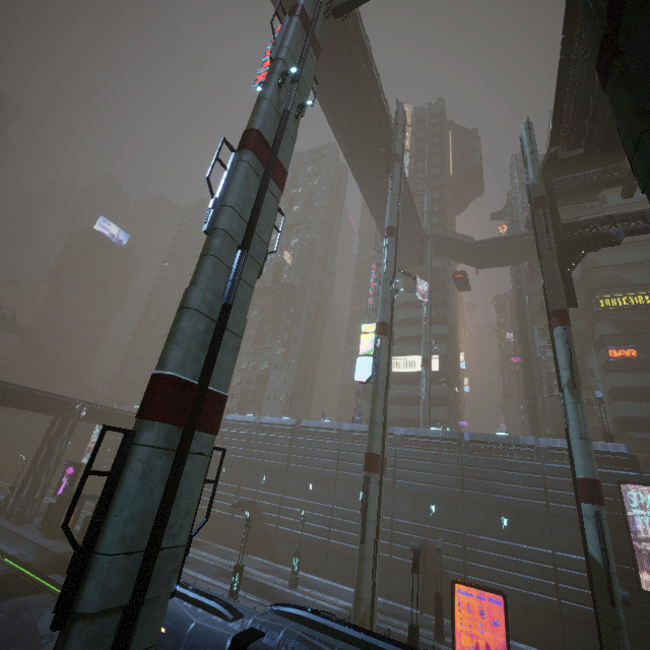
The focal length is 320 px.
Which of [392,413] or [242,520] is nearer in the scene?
[242,520]

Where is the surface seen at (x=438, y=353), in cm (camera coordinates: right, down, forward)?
(1577, 403, 4525)

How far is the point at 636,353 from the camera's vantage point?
112ft

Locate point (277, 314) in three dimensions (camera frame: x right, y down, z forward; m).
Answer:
(-9.26, -2.09, 63.72)

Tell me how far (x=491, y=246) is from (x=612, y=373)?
19.5 metres

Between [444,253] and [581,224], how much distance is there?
2738cm

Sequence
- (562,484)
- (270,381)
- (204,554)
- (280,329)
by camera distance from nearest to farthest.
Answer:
(562,484) → (204,554) → (270,381) → (280,329)

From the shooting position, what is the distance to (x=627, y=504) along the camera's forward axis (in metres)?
23.1

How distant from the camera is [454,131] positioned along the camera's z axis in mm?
69125

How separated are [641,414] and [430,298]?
925 inches

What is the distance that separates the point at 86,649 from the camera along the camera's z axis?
5.88 metres

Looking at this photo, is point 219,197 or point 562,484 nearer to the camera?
point 219,197

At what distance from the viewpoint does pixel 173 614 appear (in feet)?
39.1

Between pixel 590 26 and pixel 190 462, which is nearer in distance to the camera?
pixel 190 462

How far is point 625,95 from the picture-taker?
23.1 ft

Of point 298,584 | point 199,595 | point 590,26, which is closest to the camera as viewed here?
point 590,26

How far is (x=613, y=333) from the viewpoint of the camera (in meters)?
36.0

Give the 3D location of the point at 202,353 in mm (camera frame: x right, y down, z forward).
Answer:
(-3242, 767, 8609)

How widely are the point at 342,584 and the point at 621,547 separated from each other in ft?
70.4

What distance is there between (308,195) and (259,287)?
27801mm

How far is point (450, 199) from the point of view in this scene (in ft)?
216

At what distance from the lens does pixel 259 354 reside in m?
65.6

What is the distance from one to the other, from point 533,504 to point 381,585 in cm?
1428
